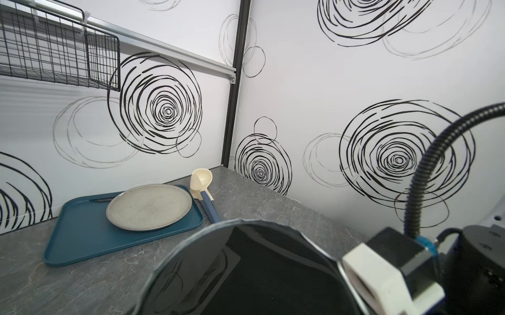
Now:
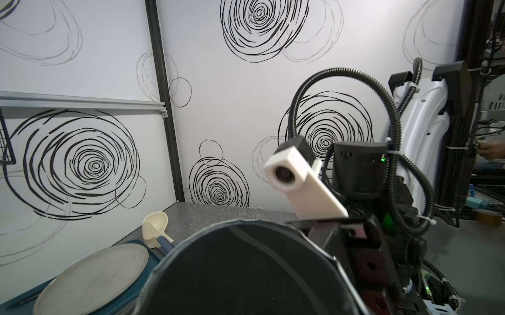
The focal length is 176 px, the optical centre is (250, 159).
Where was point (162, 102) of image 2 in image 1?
[234, 68]
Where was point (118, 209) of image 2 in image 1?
[175, 154]
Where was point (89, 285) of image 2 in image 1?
[144, 208]
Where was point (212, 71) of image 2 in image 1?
[292, 46]
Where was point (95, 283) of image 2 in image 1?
[149, 208]
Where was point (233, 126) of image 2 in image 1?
[295, 111]
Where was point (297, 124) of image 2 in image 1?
[371, 128]
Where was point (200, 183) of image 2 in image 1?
[246, 156]
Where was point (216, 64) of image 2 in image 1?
[298, 39]
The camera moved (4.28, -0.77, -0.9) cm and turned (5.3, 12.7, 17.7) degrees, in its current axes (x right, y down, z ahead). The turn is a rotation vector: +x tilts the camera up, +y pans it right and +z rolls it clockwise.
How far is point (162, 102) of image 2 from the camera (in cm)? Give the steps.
Match in image 1: (234, 68)
Lens distortion: small, but non-square pixels can throw off triangulation
Depth ≈ 76.3 cm
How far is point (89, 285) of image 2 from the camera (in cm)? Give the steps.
Match in image 1: (144, 208)
Lens distortion: small, but non-square pixels can throw off triangulation
Depth ≈ 40.4 cm
